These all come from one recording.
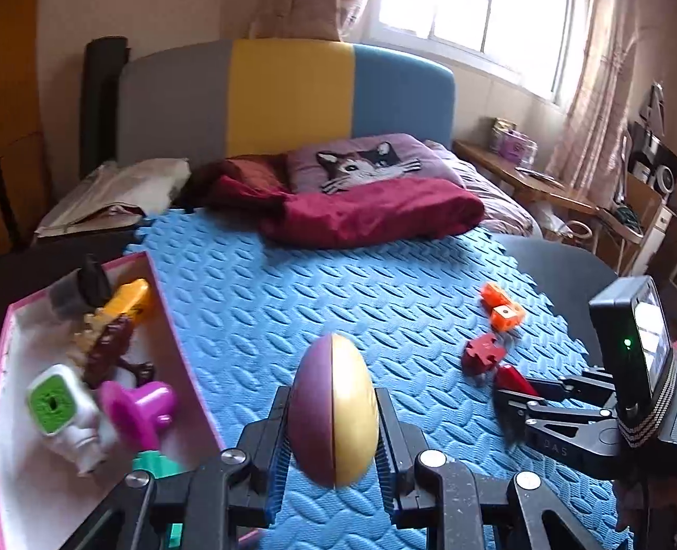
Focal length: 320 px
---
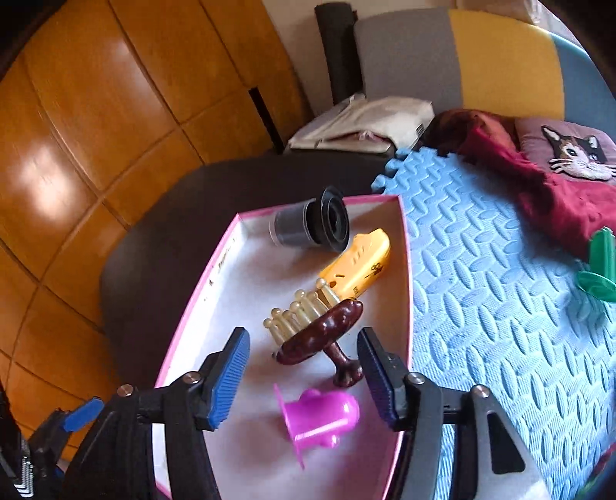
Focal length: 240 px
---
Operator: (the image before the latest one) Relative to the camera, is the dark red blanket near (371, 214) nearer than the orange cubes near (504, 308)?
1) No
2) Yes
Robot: 1) No
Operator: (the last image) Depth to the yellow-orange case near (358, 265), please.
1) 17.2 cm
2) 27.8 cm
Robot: 1) 17.2 cm
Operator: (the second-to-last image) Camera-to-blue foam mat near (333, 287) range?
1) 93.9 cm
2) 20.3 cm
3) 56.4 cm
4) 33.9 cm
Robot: 4) 33.9 cm
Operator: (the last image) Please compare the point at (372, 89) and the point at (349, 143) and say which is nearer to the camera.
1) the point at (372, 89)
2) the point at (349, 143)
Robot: 2) the point at (349, 143)
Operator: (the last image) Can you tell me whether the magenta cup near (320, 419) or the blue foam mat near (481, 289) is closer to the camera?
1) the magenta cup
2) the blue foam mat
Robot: 1) the magenta cup
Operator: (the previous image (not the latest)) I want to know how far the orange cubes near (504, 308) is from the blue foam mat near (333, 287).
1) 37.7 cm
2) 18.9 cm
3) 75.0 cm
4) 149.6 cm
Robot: 2) 18.9 cm
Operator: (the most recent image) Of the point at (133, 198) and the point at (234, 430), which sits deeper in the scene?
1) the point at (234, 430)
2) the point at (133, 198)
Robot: 2) the point at (133, 198)
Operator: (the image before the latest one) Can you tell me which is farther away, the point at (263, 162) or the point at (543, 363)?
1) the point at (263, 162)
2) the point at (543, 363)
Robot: 1) the point at (263, 162)
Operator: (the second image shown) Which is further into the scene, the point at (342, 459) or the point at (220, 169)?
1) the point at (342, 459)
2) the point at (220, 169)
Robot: 2) the point at (220, 169)
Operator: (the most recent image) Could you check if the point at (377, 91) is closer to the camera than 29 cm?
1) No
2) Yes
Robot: 1) No
